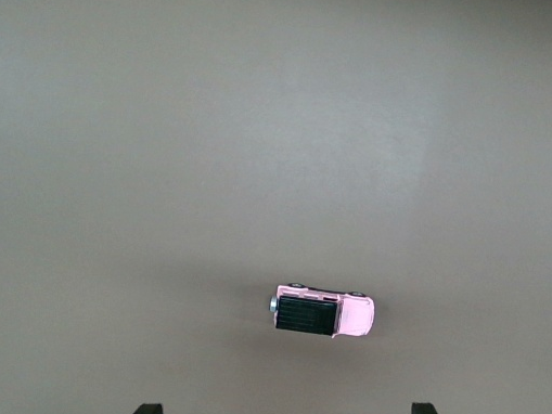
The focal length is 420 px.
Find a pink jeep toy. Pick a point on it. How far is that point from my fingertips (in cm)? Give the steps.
Where the fingertips would meet: pixel (288, 411), depth ≈ 16.4 cm
Pink jeep toy: pixel (312, 310), depth ≈ 50.6 cm
Ahead = object depth - fingertip depth = 50.6 - 16.4 = 34.2 cm
Right of the fingertips ≈ 0.8 cm
Down from the fingertips ≈ 0.7 cm
Distance = sqrt(ahead^2 + right^2 + down^2) = sqrt(34.2^2 + 0.8^2 + 0.7^2) = 34.2 cm
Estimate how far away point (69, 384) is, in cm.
57.5
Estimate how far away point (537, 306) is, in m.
0.551
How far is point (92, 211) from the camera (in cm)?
54.4
